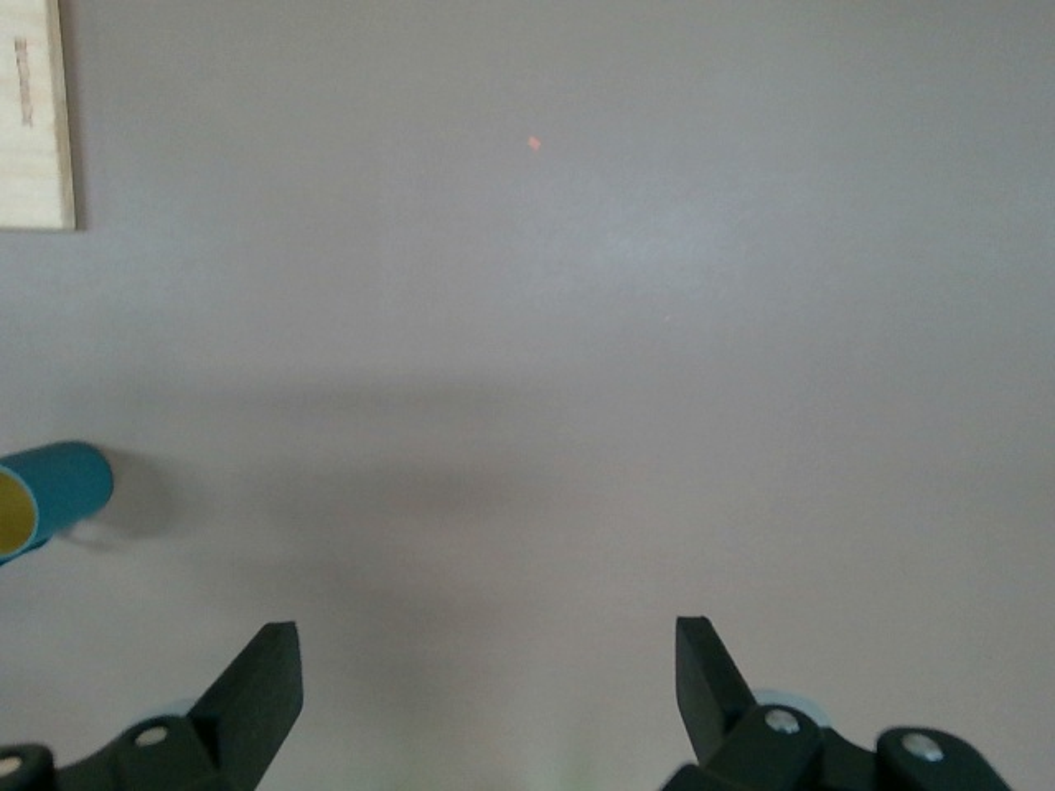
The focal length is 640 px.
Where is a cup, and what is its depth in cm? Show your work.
Position in the image: (56, 485)
Endpoints: (25, 452), (62, 529)
Span in pixels = √((62 - 25)² + (529 - 452)²) = 85 px
Real span ≈ 7.3 cm
Distance = focal length · real span / span in pixels = 640 · 7.3 / 85 = 55.0 cm
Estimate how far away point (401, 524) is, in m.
0.620
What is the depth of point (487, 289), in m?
0.582
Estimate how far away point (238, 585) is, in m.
0.632
